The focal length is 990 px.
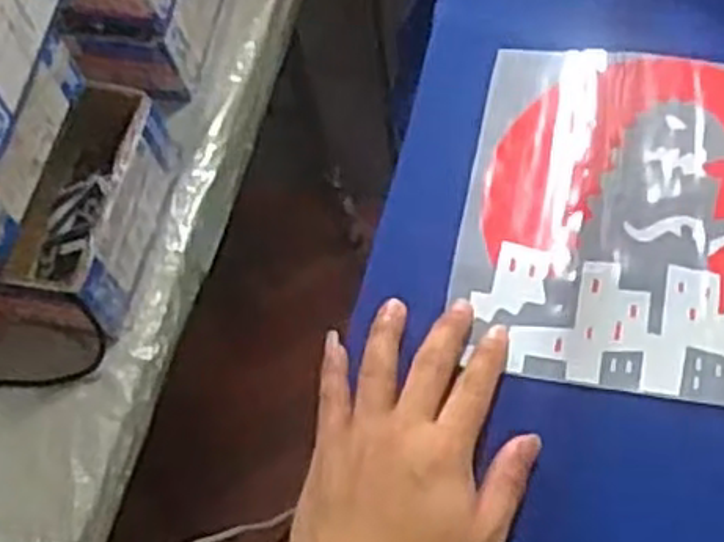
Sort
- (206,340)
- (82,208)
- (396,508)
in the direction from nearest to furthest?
(396,508) < (82,208) < (206,340)

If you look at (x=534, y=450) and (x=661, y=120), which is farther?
(x=661, y=120)

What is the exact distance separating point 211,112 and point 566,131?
329 mm

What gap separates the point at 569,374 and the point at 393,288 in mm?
111

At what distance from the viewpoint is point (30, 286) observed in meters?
0.693

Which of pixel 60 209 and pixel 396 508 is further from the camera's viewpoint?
pixel 60 209

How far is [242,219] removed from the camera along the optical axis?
1426 millimetres

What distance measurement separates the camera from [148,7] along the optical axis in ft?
2.384

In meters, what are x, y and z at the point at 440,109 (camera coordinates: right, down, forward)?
(0.051, -0.101, 0.624)

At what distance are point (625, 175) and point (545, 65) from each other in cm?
9.3

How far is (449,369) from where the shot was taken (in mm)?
513

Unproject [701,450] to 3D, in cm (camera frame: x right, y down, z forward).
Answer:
(17.8, 9.4, 49.5)

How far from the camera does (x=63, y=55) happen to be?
2.278 ft

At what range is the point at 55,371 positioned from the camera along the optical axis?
72.5 centimetres

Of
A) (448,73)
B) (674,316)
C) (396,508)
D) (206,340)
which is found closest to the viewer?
(396,508)

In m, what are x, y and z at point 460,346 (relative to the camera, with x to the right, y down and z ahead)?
(0.055, 0.041, 0.536)

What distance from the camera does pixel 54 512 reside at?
684 millimetres

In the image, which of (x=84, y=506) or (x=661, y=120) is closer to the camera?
(x=661, y=120)

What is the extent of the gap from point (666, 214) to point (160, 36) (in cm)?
39.8

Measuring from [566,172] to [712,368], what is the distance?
146 millimetres

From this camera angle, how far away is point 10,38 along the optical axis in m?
0.601

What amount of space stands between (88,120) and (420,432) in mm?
439

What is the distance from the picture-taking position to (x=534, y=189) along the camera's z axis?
0.581 meters
